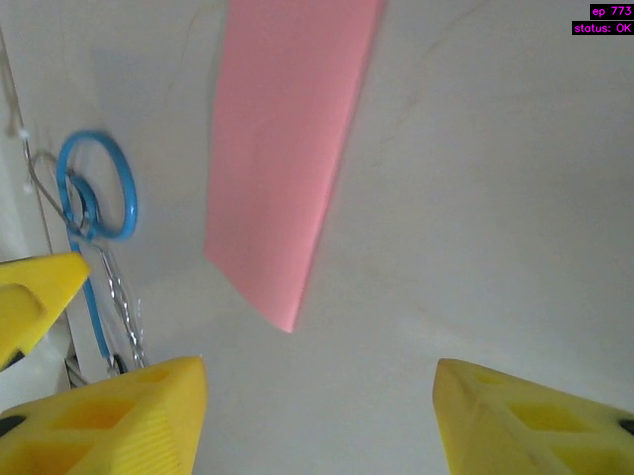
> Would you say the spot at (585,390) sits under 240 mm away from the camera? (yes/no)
Yes
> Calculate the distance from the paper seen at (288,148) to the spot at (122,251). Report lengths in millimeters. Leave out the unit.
259
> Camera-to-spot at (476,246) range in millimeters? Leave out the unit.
152
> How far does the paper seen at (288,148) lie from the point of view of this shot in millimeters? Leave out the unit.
206
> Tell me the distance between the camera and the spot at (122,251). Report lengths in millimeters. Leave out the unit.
384
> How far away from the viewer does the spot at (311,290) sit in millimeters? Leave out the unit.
219
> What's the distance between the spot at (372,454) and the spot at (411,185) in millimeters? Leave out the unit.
153
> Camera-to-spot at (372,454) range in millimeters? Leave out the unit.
216
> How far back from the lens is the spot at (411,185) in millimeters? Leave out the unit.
165
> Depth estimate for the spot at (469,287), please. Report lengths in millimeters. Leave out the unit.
158
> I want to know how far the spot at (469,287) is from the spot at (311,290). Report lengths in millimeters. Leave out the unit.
89
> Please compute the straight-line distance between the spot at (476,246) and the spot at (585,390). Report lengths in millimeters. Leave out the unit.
63
